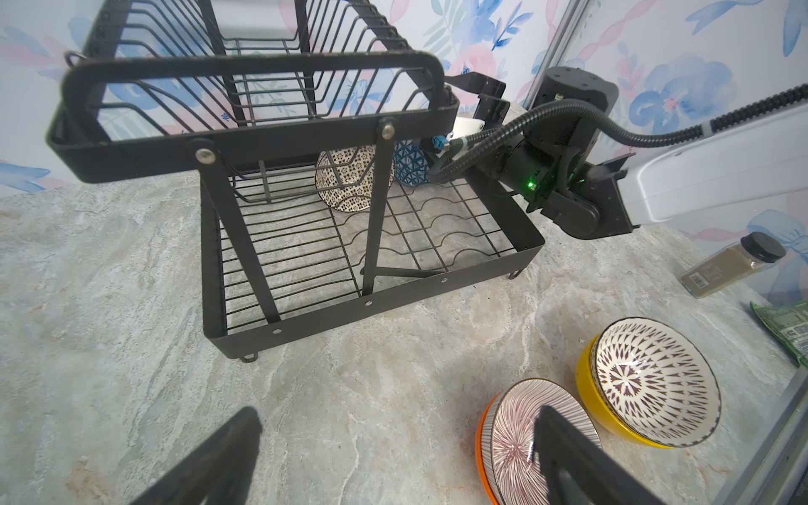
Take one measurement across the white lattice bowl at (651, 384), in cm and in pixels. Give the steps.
Physical size ≈ 10.8 cm
Edges: (618, 420), (695, 347)
Size in the image = sqrt((695 - 618)^2 + (420 - 347)^2) = 106 px
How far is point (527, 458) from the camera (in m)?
0.276
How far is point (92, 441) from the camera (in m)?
0.258
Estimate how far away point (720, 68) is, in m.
0.487
